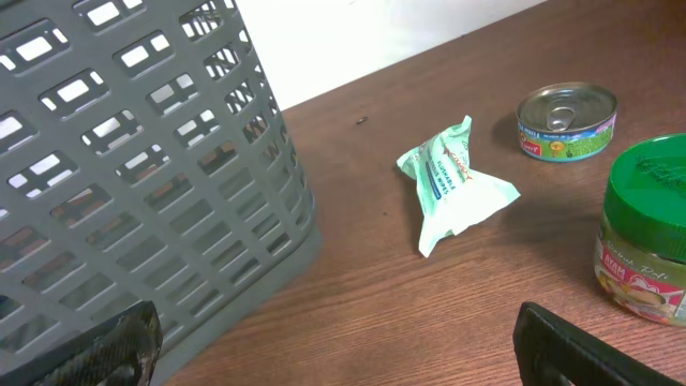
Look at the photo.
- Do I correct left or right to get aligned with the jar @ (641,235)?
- right
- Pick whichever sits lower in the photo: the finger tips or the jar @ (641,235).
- the finger tips
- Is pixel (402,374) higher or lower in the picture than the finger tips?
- lower
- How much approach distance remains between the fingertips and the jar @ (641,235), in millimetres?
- 70 mm
